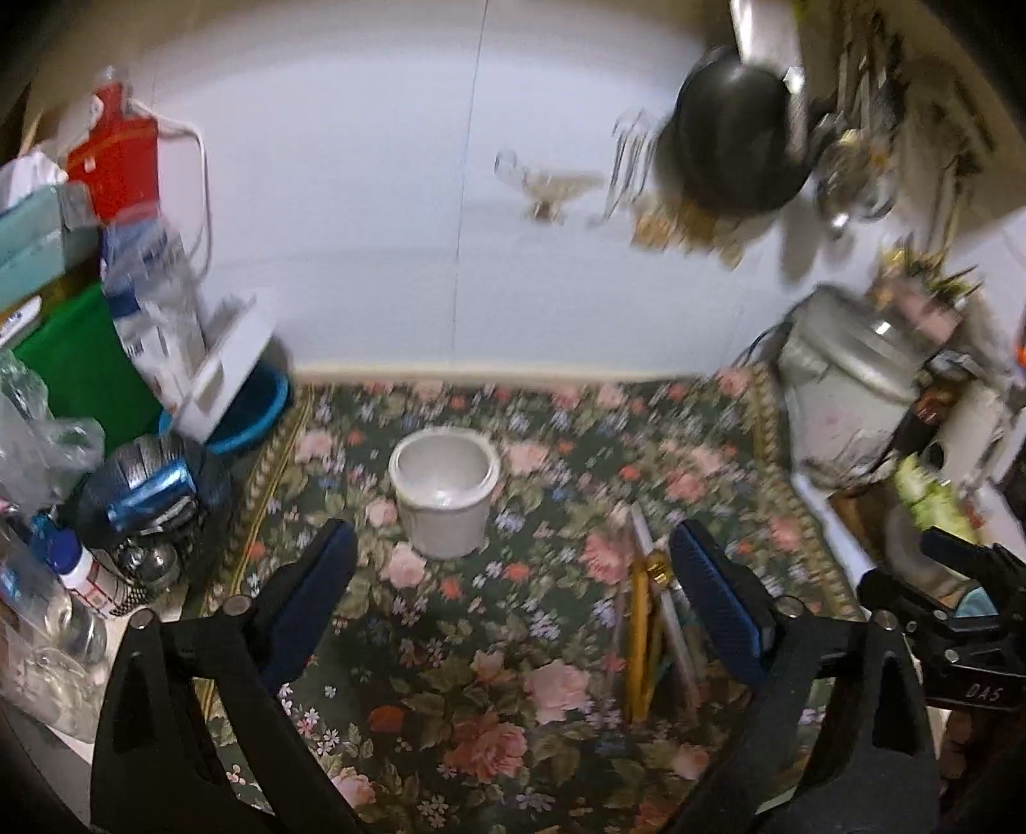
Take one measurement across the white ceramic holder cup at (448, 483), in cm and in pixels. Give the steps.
Real span ≈ 12.0 cm
Edge pixels: (434, 428), (466, 554)
Apparent span = √((466 − 434)² + (554 − 428)²) = 130 px
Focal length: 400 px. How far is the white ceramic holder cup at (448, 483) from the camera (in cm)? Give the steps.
Depth = focal length × real span / apparent span = 400 × 12.0 / 130 = 36.9 cm
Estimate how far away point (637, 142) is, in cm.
37.6
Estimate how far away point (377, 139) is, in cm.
34.1
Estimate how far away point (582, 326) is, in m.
0.528
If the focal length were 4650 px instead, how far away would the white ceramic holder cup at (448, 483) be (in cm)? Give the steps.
Depth = focal length × real span / apparent span = 4650 × 12.0 / 130 = 429.2 cm
